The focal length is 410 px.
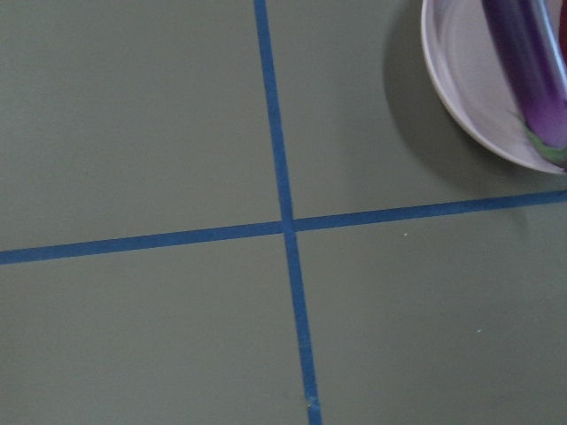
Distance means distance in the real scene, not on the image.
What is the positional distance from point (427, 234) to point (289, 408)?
17.6 centimetres

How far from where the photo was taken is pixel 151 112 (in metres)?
0.329

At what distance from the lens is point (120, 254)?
0.317 metres

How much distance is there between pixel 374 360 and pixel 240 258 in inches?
5.22

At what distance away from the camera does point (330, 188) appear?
33.5cm

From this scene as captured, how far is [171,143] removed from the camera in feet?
1.076

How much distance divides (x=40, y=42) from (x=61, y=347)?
240 millimetres

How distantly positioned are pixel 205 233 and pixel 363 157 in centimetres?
14.2

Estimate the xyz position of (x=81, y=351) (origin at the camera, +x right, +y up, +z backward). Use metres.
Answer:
(-0.152, -0.102, -0.309)

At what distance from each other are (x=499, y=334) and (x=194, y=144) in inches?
11.42

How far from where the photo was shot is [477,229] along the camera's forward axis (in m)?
0.341

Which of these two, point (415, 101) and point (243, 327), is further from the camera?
point (415, 101)

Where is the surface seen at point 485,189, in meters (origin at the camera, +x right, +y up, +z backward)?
(0.169, 0.021, -0.345)

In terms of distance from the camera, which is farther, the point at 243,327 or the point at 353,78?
the point at 353,78

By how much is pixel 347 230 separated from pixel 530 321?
0.168 m

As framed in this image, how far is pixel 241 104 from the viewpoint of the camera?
0.336 metres

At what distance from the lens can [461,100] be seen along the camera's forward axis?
1.112 feet

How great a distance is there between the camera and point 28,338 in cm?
30.6

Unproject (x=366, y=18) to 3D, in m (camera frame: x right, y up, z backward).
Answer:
(0.070, 0.168, -0.351)

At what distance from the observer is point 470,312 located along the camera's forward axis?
33.4 cm
